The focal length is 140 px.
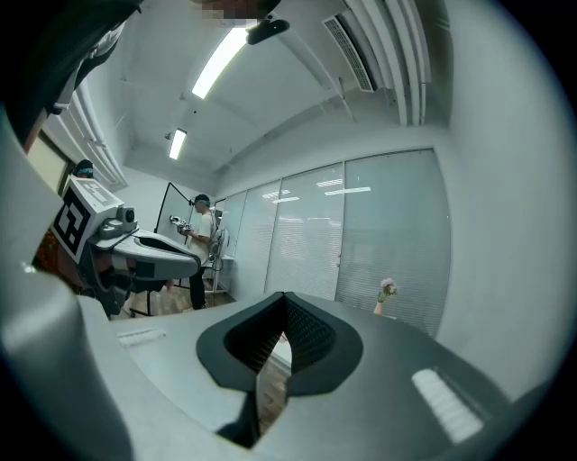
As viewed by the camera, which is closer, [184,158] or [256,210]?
[256,210]

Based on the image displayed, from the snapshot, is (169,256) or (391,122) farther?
(391,122)

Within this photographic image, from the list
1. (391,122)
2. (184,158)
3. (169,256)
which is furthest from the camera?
(184,158)

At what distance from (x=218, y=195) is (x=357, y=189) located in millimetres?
3845

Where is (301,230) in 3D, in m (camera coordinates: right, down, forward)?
(0.172, 0.044, 1.807)

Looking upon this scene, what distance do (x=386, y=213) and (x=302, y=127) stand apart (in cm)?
214.4

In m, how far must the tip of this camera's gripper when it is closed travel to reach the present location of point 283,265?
1.82

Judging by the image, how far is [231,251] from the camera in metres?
2.77

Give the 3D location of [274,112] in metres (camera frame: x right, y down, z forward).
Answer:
(-0.244, -1.976, 1.918)

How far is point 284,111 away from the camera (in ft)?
6.19

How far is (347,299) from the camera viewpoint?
4.125ft

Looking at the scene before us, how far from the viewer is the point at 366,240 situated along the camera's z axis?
4.216 ft

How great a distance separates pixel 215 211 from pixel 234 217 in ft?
4.31

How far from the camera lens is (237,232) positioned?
2.76 m

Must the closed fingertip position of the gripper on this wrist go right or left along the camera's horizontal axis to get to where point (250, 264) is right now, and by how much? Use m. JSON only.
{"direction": "left", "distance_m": 0.676}

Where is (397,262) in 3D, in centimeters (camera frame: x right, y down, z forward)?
(102.4, 33.8, 106.0)

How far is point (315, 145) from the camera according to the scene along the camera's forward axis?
1.95 metres

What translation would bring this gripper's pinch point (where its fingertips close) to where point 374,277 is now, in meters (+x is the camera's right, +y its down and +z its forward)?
(0.849, 0.448, 1.049)

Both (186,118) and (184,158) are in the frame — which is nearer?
(186,118)

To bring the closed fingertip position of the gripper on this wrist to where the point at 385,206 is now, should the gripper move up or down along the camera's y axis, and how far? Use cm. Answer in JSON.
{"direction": "up", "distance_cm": 26.2}

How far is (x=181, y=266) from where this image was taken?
0.425ft

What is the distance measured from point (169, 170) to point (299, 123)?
11.863ft

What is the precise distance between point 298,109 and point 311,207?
169.2 cm

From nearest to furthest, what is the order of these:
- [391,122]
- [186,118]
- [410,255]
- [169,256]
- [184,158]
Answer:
1. [169,256]
2. [410,255]
3. [391,122]
4. [186,118]
5. [184,158]

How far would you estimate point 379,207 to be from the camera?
126.3cm

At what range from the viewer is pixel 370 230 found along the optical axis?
1276 mm

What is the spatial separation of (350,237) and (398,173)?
89.7cm
